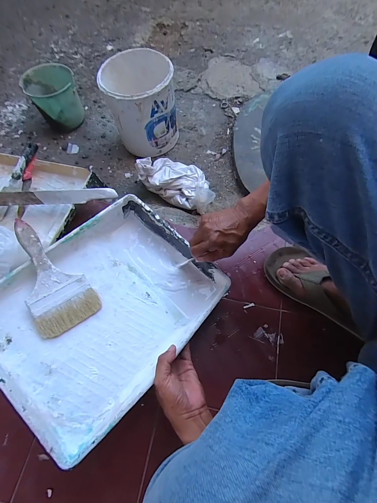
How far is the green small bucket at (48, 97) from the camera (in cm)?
70.1
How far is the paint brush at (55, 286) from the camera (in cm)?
39.7
